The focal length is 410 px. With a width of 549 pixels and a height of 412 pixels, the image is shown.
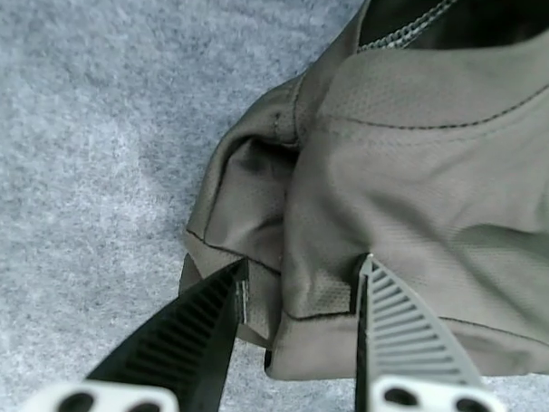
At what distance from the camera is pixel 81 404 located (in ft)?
0.232

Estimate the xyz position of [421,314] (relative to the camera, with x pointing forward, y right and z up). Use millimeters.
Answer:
(99, 35, -26)

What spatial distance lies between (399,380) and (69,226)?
14.4cm

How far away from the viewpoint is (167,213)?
16.7cm

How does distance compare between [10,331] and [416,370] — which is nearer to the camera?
[416,370]

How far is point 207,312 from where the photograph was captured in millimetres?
103

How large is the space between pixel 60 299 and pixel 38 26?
0.118 metres

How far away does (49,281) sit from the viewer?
184mm

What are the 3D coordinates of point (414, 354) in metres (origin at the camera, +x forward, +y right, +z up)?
(0.086, 0.029, -0.031)

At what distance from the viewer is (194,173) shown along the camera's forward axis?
15.9cm

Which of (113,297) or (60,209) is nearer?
(60,209)

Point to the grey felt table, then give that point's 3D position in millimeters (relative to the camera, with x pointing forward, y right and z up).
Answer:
(81, 154), at (154, -73, 19)

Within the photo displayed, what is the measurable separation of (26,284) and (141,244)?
5.9 centimetres

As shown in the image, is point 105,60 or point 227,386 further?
point 227,386

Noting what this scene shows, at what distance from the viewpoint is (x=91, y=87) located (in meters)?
0.142

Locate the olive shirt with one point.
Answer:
[416,173]

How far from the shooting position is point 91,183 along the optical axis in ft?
0.525

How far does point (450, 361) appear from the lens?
84 millimetres

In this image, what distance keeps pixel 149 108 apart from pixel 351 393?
0.183 metres
